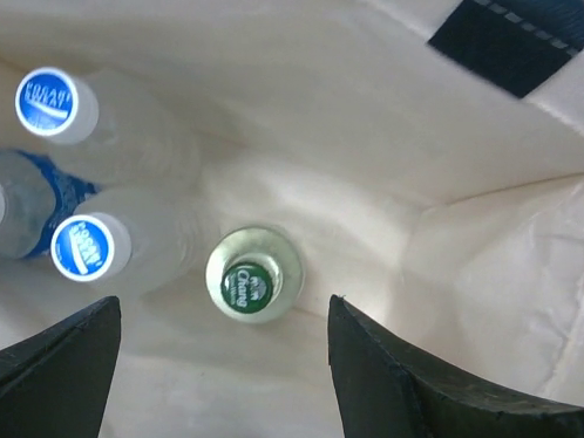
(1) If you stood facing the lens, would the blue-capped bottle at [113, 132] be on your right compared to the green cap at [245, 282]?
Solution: yes
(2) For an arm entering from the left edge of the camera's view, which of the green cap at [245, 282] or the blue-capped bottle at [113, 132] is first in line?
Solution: the blue-capped bottle
